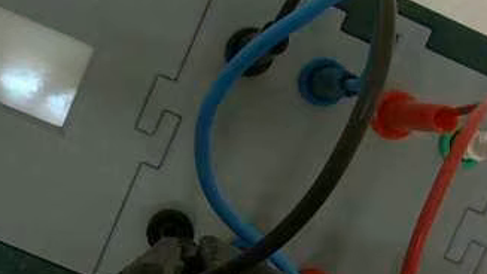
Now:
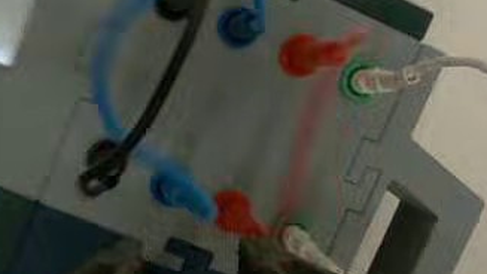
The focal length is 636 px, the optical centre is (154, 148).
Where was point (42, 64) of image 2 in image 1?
[99, 125]
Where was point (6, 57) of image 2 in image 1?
[59, 117]
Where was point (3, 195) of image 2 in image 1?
[53, 272]
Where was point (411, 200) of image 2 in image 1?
out of view
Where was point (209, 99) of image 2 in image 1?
[288, 164]
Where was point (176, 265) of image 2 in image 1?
out of view
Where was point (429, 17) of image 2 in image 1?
out of view
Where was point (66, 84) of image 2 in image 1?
[126, 147]
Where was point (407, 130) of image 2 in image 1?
out of view
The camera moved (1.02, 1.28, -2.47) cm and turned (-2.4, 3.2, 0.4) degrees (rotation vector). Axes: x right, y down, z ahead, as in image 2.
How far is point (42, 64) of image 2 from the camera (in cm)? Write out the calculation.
Match in image 1: (99, 125)
Lens distortion: small
Without the rotation = (99, 125) rotated by (2.4, -3.2, -0.4) degrees = (63, 99)
Disparity in y = 99 - 64 = 35 px
Pixels from centre = 99 - 148 = -49 px
Depth = (focal length * move down - pixels from centre * move ahead) / disparity = (636 * 1.28 - (-49) * (-2.47)) / 35 = (814.08 - 121.03) / 35 = 693.05 / 35 = 19.8 cm
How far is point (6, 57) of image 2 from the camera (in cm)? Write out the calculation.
Match in image 1: (59, 117)
Lens distortion: small
Without the rotation = (59, 117) rotated by (2.4, -3.2, -0.4) degrees = (22, 91)
Disparity in y = 91 - 57 = 34 px
Pixels from centre = 91 - 148 = -57 px
Depth = (focal length * move down - pixels from centre * move ahead) / disparity = (636 * 1.28 - (-57) * (-2.47)) / 34 = (814.08 - 140.79) / 34 = 673.29 / 34 = 19.8 cm
